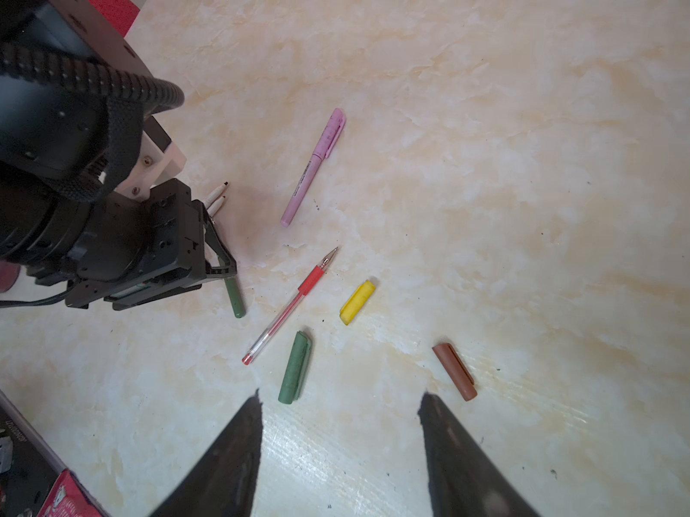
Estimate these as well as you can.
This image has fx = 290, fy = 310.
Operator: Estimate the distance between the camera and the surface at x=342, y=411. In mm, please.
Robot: 253 mm
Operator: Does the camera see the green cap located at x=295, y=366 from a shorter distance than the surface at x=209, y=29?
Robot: yep
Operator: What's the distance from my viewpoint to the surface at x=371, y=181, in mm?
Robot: 298 mm
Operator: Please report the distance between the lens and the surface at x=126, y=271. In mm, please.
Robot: 186 mm
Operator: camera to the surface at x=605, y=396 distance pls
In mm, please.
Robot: 207 mm
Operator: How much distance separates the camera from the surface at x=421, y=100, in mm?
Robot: 304 mm
